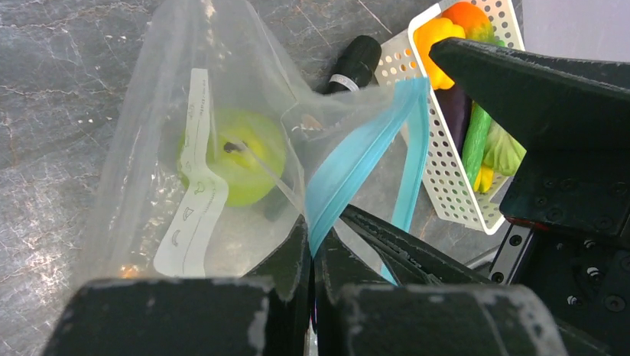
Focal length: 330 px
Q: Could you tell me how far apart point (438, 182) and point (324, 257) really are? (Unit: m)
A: The vector from point (438, 182) to point (324, 257) has a length of 0.399 m.
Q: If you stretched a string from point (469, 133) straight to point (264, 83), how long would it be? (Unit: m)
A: The segment joining point (469, 133) and point (264, 83) has a length of 0.294 m.
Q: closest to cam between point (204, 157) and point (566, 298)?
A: Looking at point (204, 157) and point (566, 298), what sits nearer the lens is point (566, 298).
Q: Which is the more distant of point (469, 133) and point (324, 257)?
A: In terms of distance to the camera, between point (469, 133) and point (324, 257) the larger belongs to point (469, 133).
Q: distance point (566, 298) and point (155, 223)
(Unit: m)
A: Point (566, 298) and point (155, 223) are 0.291 m apart.
